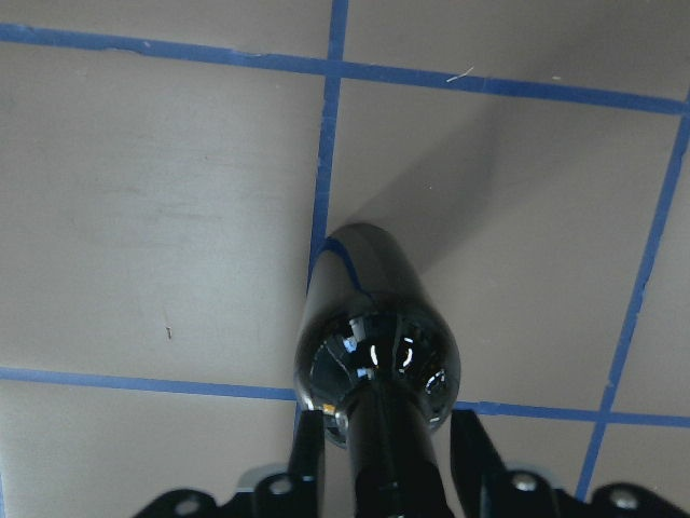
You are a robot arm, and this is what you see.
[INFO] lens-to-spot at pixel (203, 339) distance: 37.0cm
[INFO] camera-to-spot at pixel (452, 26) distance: 31.5cm
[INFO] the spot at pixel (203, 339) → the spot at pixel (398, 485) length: 27.1cm
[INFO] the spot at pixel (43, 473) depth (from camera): 39.9cm
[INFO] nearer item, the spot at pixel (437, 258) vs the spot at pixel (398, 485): the spot at pixel (398, 485)
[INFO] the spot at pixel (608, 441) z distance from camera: 40.7cm
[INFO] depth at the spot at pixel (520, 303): 37.0cm
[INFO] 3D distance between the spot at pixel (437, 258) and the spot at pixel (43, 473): 35.6cm
